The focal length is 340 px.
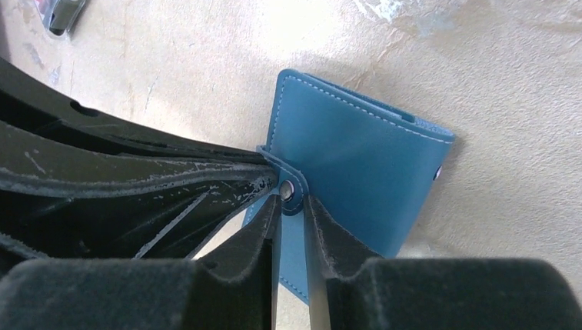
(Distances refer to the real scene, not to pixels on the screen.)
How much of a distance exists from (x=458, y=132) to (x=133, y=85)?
0.703 feet

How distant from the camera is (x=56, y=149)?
9.2 centimetres

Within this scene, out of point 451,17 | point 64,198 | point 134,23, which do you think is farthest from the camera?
point 134,23

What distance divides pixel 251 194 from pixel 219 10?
102 mm

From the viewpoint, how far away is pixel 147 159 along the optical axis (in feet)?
0.38

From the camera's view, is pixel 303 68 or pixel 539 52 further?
pixel 303 68

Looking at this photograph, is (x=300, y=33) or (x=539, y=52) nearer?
(x=539, y=52)

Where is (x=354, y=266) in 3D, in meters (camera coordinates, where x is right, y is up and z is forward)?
(0.014, -0.022, 0.072)

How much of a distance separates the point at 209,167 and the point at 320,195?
0.05 metres

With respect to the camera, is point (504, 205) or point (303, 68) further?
point (303, 68)

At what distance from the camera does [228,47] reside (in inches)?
7.13

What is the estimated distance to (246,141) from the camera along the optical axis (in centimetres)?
18.9

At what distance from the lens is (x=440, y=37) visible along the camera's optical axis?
0.12 meters

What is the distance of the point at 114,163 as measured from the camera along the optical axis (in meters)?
0.10

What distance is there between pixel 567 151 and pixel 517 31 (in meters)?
0.04

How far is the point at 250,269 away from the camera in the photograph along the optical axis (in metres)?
0.07

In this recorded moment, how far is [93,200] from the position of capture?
103mm

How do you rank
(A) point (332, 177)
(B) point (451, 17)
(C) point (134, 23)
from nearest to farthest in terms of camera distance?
(B) point (451, 17) < (A) point (332, 177) < (C) point (134, 23)

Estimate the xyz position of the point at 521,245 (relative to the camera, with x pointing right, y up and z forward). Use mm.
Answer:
(87, -30, 123)

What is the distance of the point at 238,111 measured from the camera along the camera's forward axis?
7.41 inches

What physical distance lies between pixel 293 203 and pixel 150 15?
0.509 ft

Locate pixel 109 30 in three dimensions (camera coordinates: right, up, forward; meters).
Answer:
(-0.131, 0.097, 0.240)
